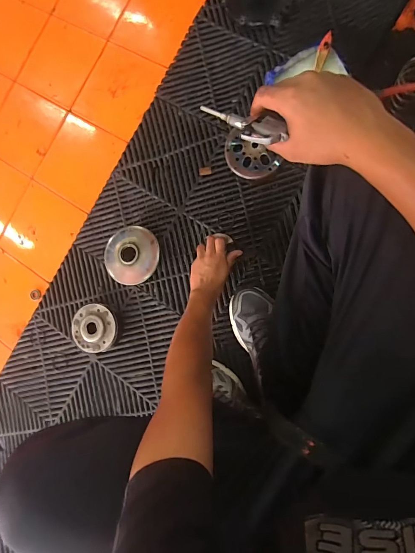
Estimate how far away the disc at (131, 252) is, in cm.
73.5
